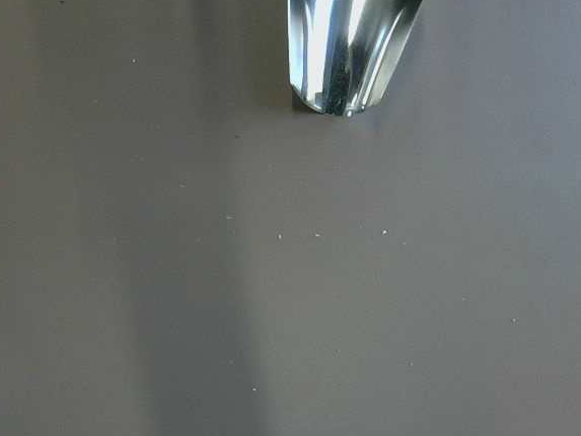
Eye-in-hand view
camera to the point at (483, 90) distance pls
Tell me briefly.
Answer:
Somewhere near 0.353 m.
What's the distance from my viewpoint to the point at (213, 182)? Answer in a sentence.
Answer:
That's 0.363 m.
From where this photo was taken, how far away is the point at (471, 195)? Tell me briefly.
Answer:
Looks like 0.357 m.
Can you tell if the point at (137, 396) is more than 0.82 m away from the camera? Write 1 for yes and 0 for no.
Answer:
0
Estimate how far the point at (213, 182) lies from the point at (435, 383) in the physical scene. Answer in a sentence.
Answer:
My estimate is 0.234 m.
Estimate depth: the point at (435, 383). Tell me briefly.
Answer:
Around 0.364 m.
From this vantage point, how far off is the point at (272, 7)? Answer in a sentence.
Answer:
The camera is 0.355 m from the point at (272, 7).
